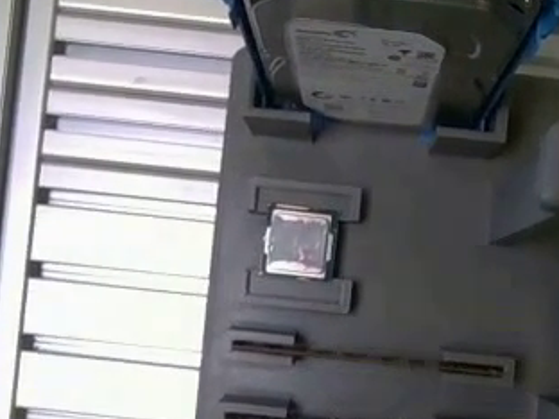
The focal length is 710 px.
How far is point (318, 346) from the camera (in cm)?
36.9
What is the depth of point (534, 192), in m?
0.247
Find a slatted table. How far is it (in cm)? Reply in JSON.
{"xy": [101, 231], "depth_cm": 37.5}
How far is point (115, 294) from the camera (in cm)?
37.5
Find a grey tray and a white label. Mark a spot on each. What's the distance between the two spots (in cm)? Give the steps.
Grey tray: at (409, 265), depth ≈ 36.9 cm
White label: at (382, 51), depth ≈ 26.8 cm
Gap in the image plane ≈ 7.7 cm
Depth gap = 36.9 - 26.8 = 10.1 cm
Total distance = √(gap in the image plane² + depth gap²) = √(7.7² + 10.1²) = 12.7 cm
